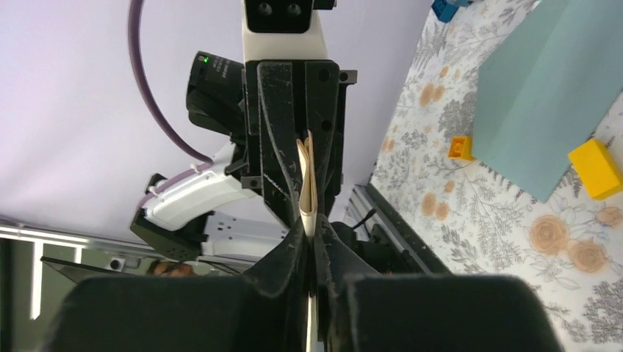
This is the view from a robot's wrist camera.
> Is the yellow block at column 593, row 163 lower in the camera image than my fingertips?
no
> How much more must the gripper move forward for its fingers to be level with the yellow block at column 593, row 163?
10.7 centimeters
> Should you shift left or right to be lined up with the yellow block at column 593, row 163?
right
